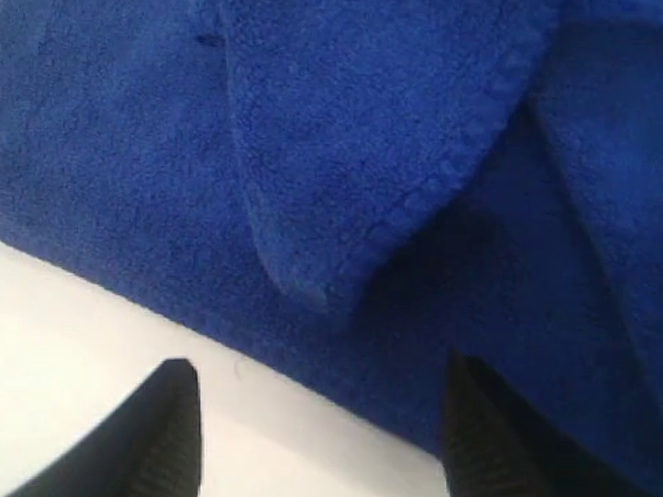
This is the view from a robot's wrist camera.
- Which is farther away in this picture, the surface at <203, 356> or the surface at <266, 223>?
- The surface at <203, 356>.
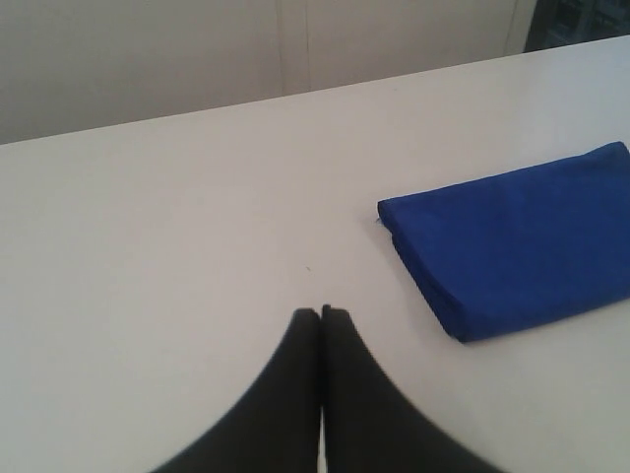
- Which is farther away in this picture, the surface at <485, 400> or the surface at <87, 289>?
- The surface at <87, 289>.
